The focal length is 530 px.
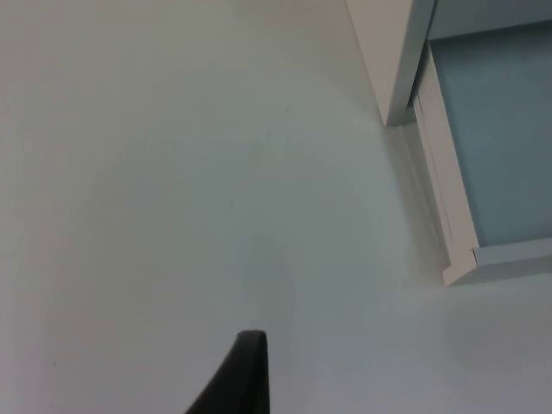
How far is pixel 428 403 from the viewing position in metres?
0.355

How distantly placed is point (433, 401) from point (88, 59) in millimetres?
416

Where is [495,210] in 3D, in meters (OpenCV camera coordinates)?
(0.167, 0.002, 0.409)

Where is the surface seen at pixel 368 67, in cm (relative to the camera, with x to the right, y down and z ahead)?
(8.2, -12.4, 48.1)

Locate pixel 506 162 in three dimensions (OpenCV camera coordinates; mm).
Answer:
(175, -33, 410)

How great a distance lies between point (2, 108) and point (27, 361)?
23.4 cm

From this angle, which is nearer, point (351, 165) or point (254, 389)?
point (254, 389)

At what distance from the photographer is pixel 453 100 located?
0.401 m

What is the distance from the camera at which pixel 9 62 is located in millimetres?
513

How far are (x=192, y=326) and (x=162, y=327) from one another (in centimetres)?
2.2

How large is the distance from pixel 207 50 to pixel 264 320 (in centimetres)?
26.3

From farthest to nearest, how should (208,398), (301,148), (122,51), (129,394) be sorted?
(122,51), (301,148), (129,394), (208,398)

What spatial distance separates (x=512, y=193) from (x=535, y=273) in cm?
6.3

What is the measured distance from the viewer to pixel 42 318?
398mm

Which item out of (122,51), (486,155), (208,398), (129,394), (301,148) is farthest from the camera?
(122,51)

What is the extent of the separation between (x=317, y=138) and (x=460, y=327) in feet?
0.619

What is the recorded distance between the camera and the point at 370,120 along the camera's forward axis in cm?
46.0

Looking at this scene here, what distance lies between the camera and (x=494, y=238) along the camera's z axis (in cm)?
40.4

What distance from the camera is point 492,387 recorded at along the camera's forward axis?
358mm

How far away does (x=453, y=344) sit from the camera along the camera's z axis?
37.2 cm

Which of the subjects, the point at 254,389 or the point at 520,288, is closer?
the point at 254,389

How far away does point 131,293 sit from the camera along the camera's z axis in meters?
0.403

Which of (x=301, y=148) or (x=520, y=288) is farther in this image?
(x=301, y=148)
